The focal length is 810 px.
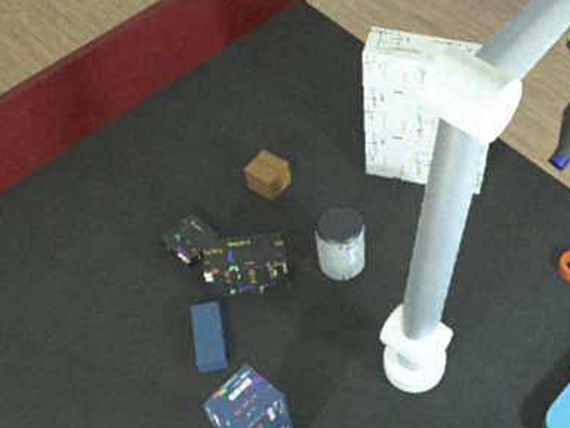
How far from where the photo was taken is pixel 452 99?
2.587 ft

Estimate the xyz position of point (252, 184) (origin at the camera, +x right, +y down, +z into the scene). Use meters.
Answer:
(-0.054, -0.050, 1.425)

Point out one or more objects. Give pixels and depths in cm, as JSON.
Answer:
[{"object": "box", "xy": [188, 240], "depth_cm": 136.4}]

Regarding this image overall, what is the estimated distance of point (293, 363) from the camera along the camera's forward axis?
1235mm

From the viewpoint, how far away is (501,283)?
4.190 feet

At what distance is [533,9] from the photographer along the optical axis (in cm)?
89.5

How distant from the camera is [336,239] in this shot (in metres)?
1.229

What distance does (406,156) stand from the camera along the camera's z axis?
4.486 ft

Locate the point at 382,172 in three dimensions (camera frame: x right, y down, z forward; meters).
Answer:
(0.172, -0.073, 1.422)

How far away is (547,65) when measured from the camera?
276.1 centimetres

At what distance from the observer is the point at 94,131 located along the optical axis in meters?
1.554
